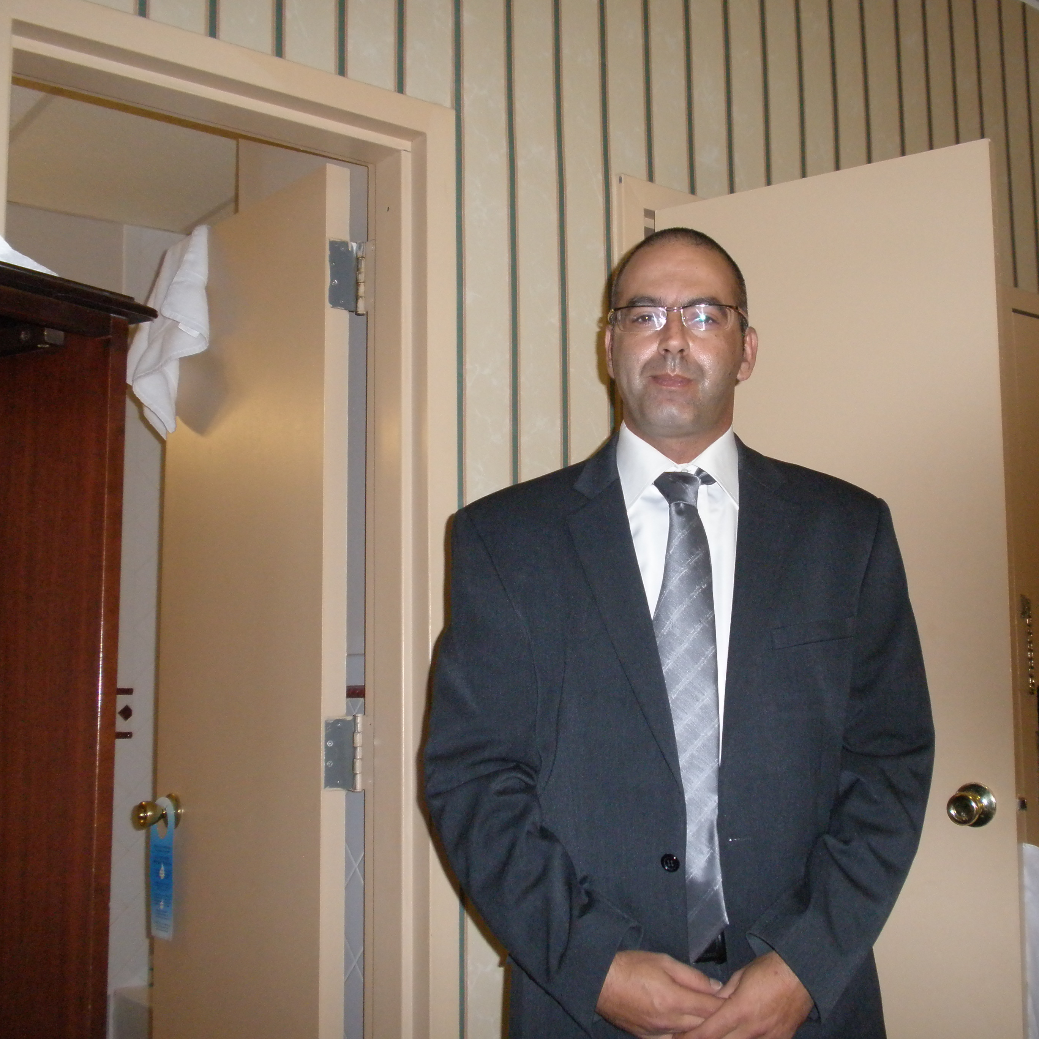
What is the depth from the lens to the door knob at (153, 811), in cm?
265.9
